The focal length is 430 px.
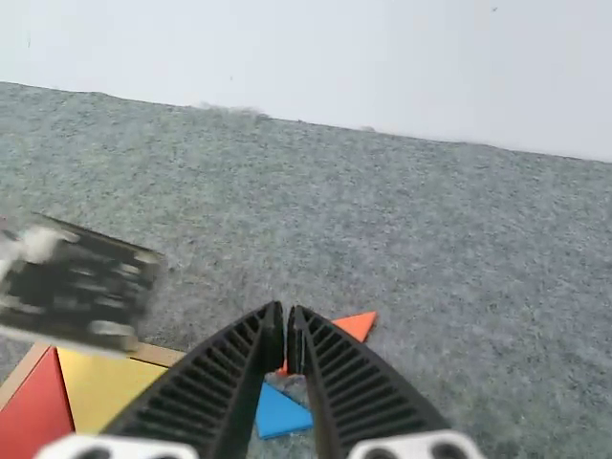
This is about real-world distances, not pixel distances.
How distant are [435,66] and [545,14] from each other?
0.093 meters

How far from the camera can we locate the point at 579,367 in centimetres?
25.8

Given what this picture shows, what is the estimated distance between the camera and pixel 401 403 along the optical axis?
87mm

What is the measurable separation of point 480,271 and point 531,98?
19.2 cm

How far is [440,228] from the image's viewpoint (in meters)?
0.331

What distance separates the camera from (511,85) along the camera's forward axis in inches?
15.44

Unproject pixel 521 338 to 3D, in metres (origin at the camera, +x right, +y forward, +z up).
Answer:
(0.128, 0.269, -0.068)

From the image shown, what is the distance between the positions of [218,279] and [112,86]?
1.039 ft

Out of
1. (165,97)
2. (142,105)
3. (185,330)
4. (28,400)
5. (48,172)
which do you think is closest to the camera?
(28,400)

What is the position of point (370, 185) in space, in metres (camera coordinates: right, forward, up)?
(0.046, 0.362, 0.037)

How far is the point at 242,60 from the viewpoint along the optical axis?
17.03 inches

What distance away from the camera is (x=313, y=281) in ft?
0.959

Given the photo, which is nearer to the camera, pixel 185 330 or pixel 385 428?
pixel 385 428

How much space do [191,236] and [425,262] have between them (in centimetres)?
17.0

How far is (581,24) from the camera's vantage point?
13.90 inches

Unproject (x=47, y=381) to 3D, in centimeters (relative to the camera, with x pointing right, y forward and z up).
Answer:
(-14.1, 22.7, -7.9)

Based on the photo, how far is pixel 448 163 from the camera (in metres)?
0.387

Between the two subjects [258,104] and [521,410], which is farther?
[258,104]

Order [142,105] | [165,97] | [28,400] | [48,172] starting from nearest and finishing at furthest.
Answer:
[28,400]
[48,172]
[142,105]
[165,97]

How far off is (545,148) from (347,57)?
0.695 feet

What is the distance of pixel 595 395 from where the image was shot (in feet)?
0.809

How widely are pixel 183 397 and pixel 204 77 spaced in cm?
42.5

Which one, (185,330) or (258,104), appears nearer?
(185,330)
